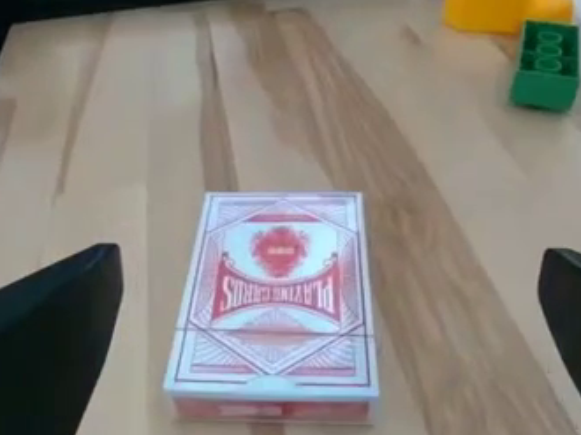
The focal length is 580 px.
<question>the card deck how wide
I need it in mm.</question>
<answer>I'd put it at 66mm.</answer>
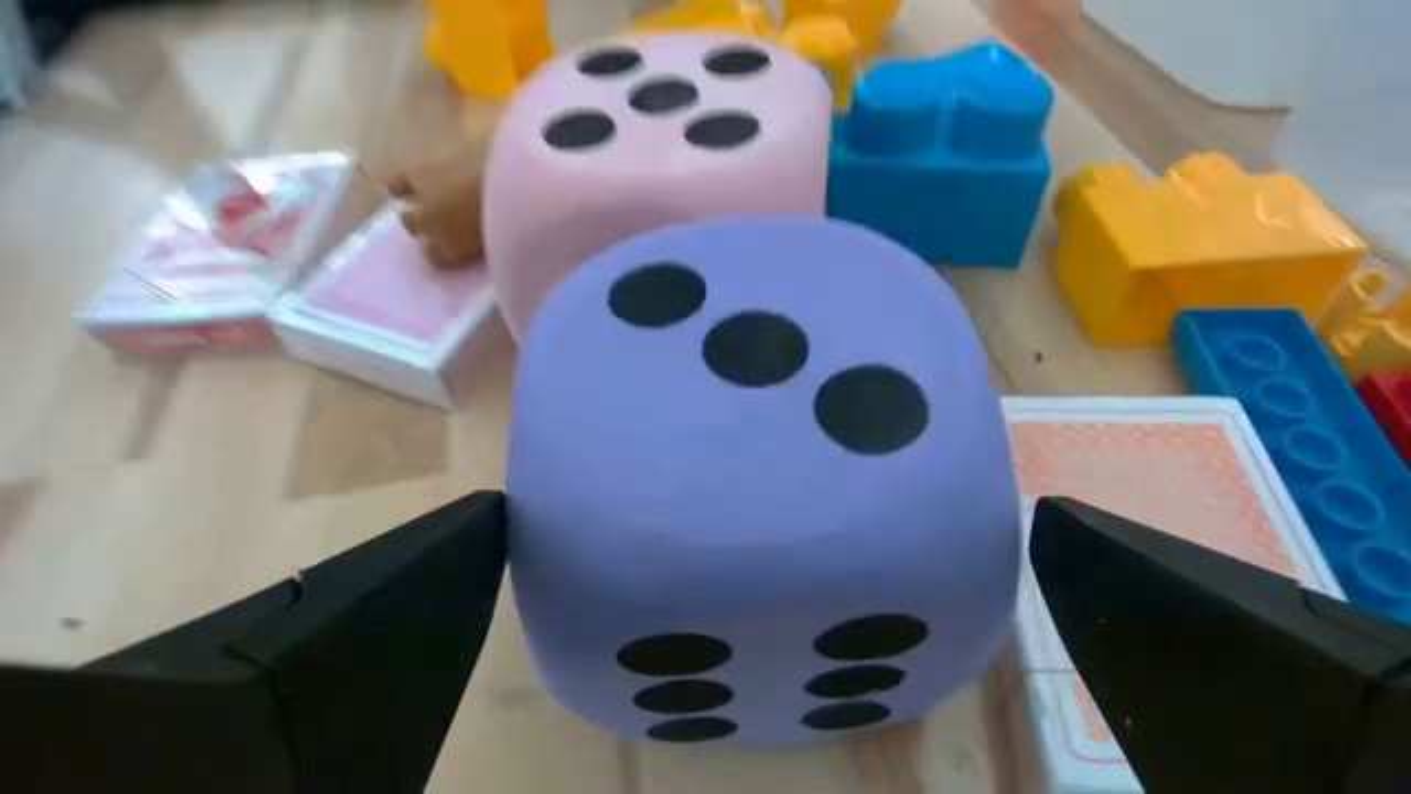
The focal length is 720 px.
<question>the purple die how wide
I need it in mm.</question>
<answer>I'd put it at 71mm.</answer>
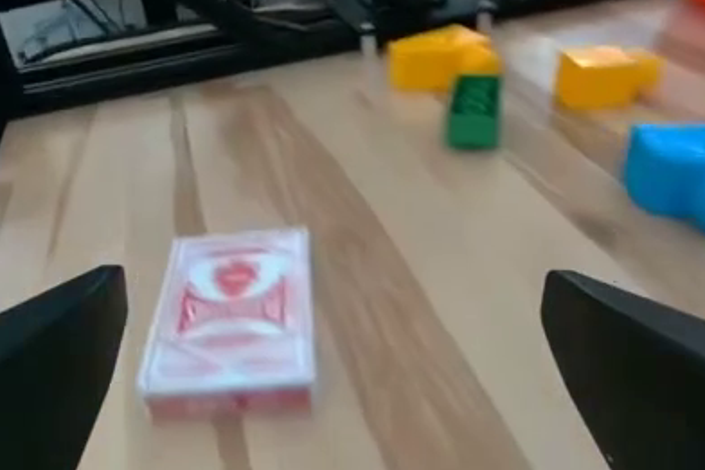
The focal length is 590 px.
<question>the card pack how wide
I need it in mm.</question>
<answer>I'd put it at 67mm.</answer>
